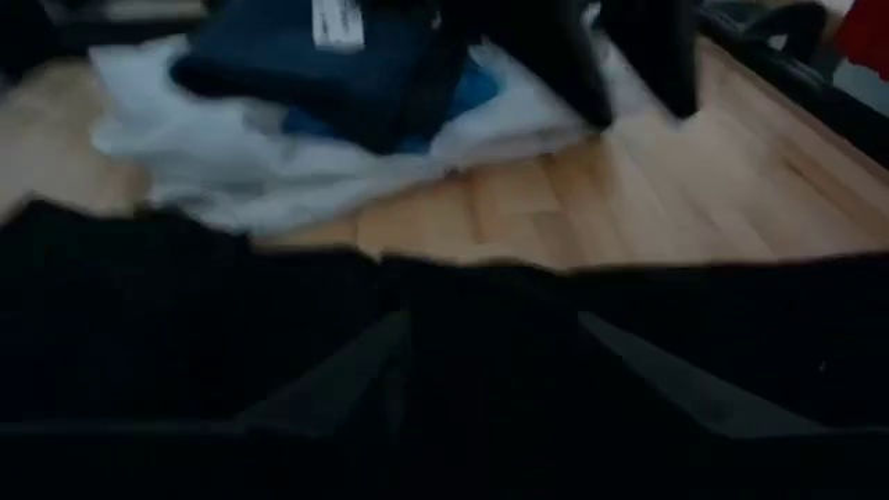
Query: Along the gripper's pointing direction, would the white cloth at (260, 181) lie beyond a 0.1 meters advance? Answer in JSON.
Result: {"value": true}
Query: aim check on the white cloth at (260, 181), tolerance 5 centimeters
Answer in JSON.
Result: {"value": false}
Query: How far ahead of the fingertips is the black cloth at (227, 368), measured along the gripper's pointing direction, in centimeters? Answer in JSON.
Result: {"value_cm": 8}
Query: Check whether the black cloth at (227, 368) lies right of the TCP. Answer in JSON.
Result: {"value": false}
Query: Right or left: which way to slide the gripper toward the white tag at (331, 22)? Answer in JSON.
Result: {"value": "left"}
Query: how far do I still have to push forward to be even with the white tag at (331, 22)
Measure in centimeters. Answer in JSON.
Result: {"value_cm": 26}
